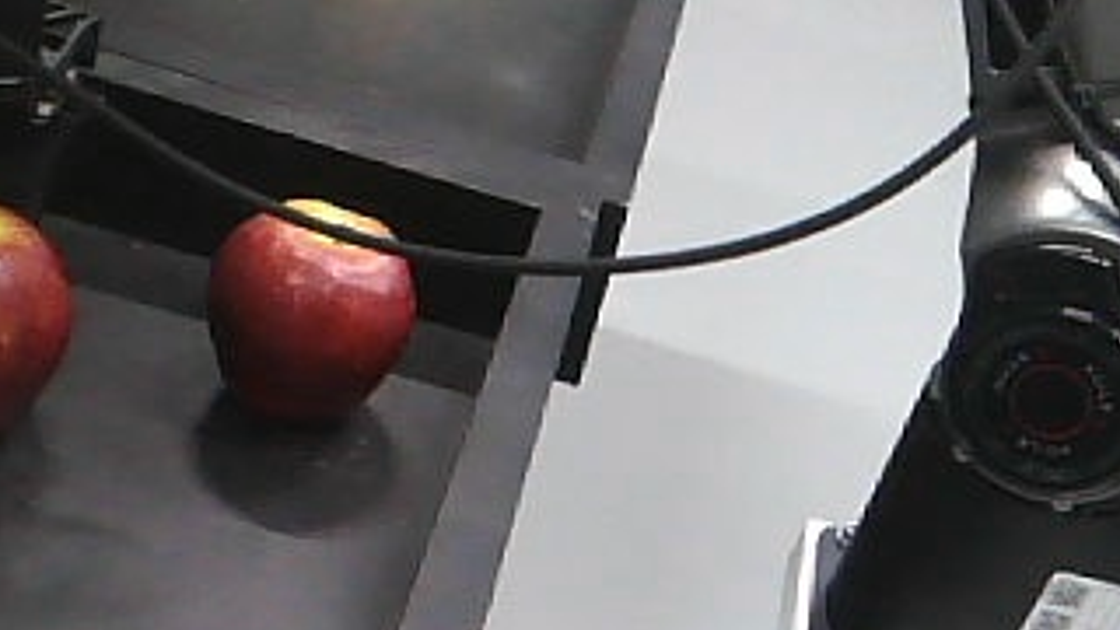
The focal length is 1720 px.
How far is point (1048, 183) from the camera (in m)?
0.449
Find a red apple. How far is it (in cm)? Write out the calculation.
Pixel: (313, 313)
Endpoints: (209, 297), (395, 357)
Size in pixels = sqrt((395 - 209)^2 + (357 - 297)^2) = 195 px
Actual size: about 7.2 cm
Depth = focal length * actual size / size in pixels = 1720 * 7.2 / 195 = 63.5 cm
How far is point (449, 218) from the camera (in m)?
0.733
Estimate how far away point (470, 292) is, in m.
0.755
